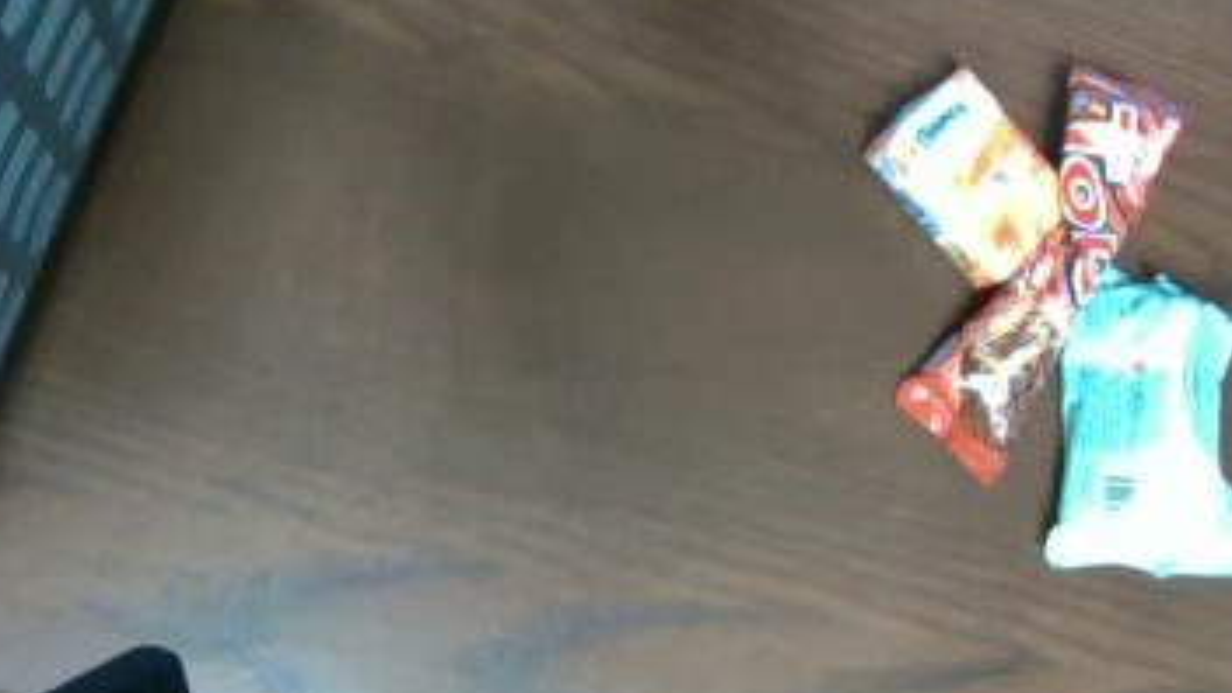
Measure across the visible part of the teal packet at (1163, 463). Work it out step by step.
Physical size ≈ 11.9 cm
Endpoints: (1155, 575), (1177, 289)
Apparent size = √((1177 - 1155)² + (575 - 289)²) = 287 px
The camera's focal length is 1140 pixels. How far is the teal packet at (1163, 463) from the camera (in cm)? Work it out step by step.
Distance = focal length · physical size / apparent size = 1140 · 11.9 / 287 = 47.3 cm
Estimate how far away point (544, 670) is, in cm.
40.1
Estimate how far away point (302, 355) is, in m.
0.401
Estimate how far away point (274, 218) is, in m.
0.407
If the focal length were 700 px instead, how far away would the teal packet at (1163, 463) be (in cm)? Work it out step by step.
Distance = focal length · physical size / apparent size = 700 · 11.9 / 287 = 29.0 cm
